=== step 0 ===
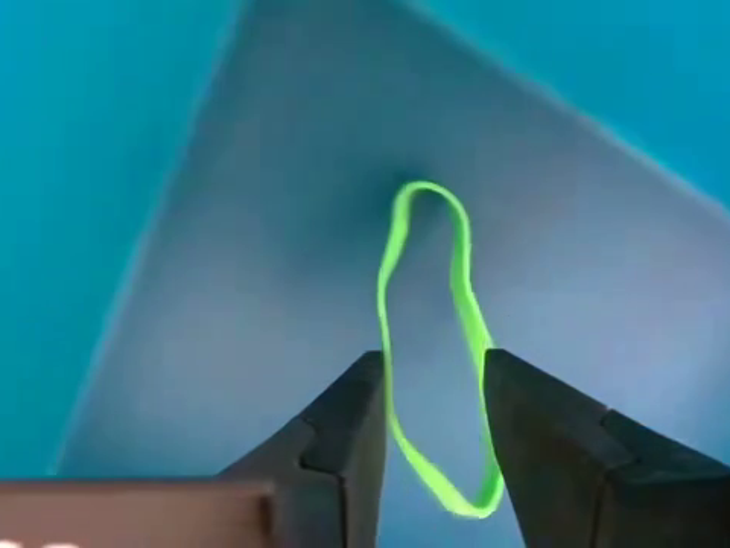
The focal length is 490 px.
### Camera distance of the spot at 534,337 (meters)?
~0.138 m

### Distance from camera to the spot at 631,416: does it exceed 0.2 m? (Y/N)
N

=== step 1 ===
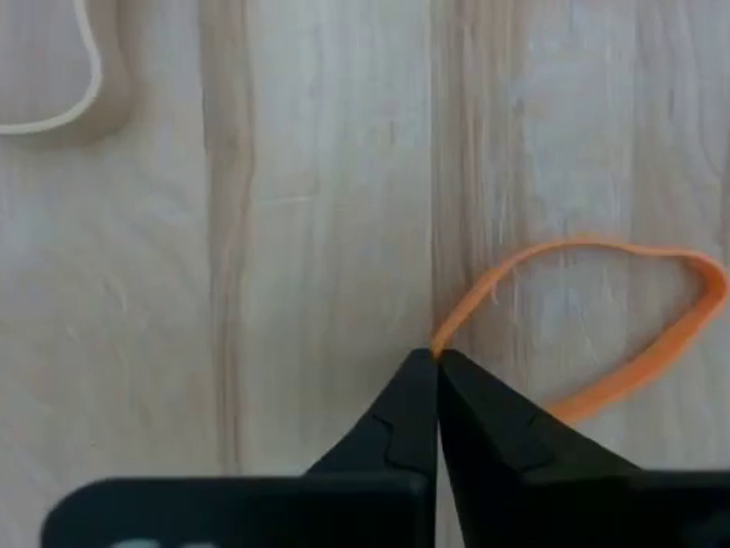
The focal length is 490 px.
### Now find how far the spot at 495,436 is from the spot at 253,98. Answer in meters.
~0.074 m

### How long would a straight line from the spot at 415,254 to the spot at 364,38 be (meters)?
~0.043 m

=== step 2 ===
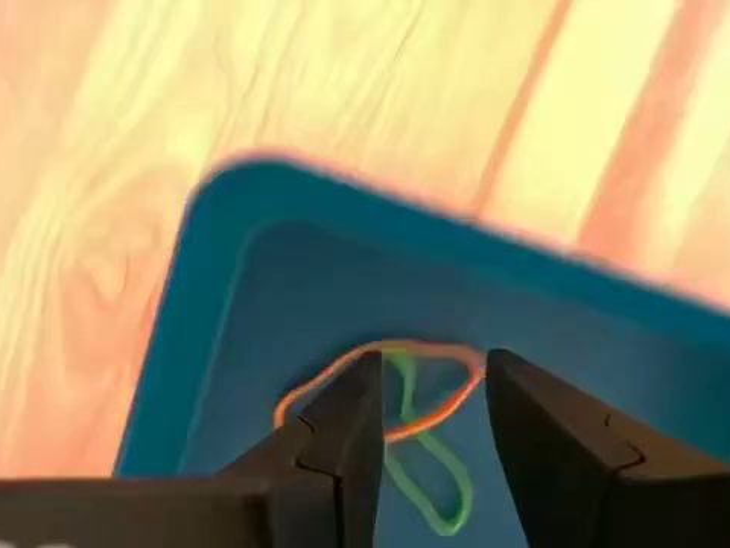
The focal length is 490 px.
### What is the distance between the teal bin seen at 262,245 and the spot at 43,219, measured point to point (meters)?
~0.070 m

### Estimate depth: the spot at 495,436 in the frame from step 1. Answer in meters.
~0.066 m

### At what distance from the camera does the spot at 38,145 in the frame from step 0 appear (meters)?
~0.105 m

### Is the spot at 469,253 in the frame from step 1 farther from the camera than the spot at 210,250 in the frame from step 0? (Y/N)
N

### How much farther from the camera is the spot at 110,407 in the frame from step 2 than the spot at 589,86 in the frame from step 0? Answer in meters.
0.062 m

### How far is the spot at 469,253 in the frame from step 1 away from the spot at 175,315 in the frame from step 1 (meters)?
~0.060 m

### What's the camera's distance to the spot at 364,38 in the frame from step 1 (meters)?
~0.095 m

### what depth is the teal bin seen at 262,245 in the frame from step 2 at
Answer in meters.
~0.177 m

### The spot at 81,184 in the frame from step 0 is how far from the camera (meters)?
~0.110 m

